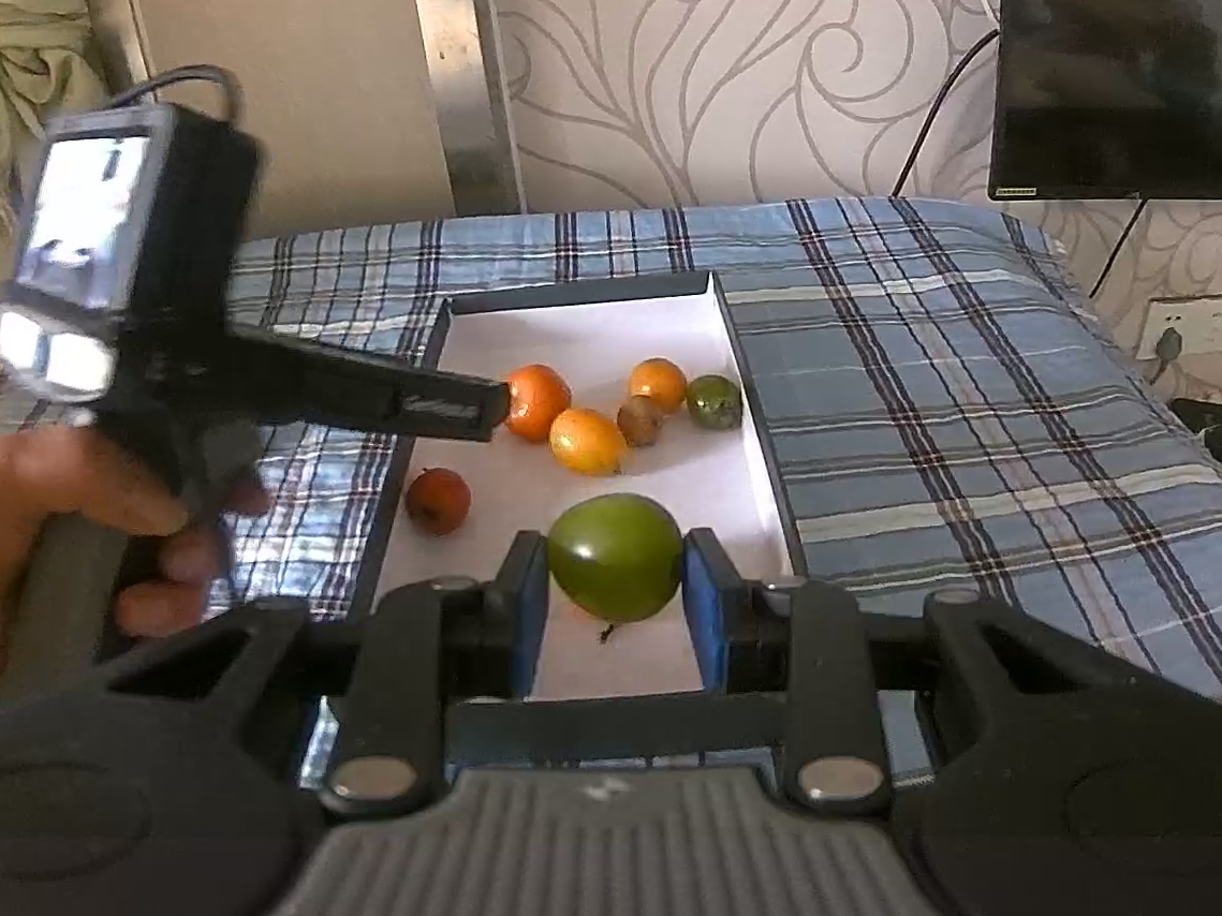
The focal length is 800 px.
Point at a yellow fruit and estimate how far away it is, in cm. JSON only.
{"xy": [587, 443], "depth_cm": 38.8}
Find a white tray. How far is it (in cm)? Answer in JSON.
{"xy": [587, 331], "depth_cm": 49.7}
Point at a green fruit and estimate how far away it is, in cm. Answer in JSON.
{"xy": [611, 545], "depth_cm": 13.4}
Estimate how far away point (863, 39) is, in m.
0.681
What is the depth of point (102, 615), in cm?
17.7
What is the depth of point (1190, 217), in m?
0.750
